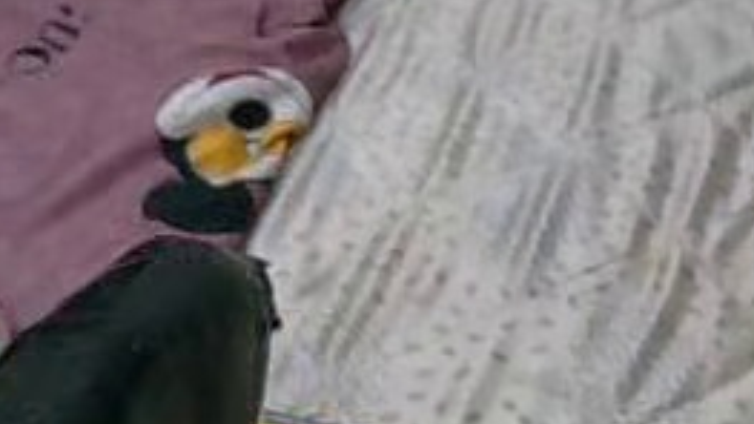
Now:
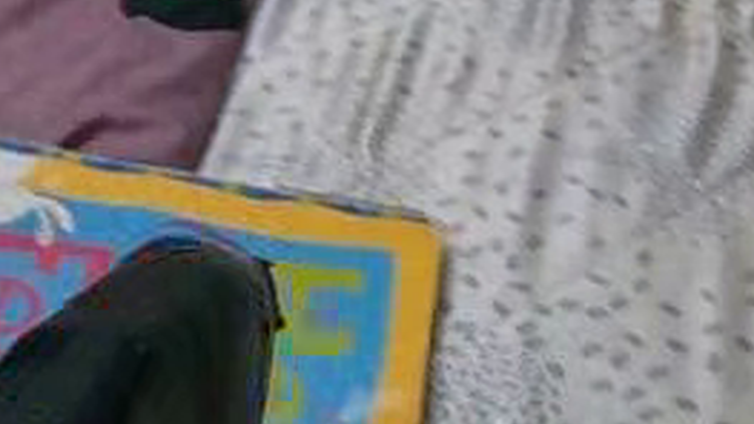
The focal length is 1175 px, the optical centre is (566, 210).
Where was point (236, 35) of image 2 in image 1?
[240, 237]
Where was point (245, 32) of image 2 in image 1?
[249, 233]
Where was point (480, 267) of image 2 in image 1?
out of view
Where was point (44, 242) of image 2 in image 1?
out of view
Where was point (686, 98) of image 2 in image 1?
[633, 326]
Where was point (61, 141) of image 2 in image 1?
hidden
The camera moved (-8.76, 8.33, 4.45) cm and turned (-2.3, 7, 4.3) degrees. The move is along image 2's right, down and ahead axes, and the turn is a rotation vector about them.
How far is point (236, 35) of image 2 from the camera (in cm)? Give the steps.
Same point in image 1: (240, 237)
Lens distortion: small
Corrected for the turn = (240, 237) rotated by (2.3, -7, -4.3) degrees = (81, 221)
Disparity in y = 221 − 35 = 186 px
Pixels from centre = 221 − 210 = 11 px
Depth = (focal length × move down − pixels from centre × move ahead) ÷ disparity = (1175 × 8.33 − 11 × 4.45) ÷ 186 = (9787.75 − 48.95) ÷ 186 = 9738.8 ÷ 186 = 52.4 cm
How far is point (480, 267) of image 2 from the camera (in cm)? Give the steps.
Same point in image 1: out of view, so can't triangulate
Depth ≈ 44.4 cm
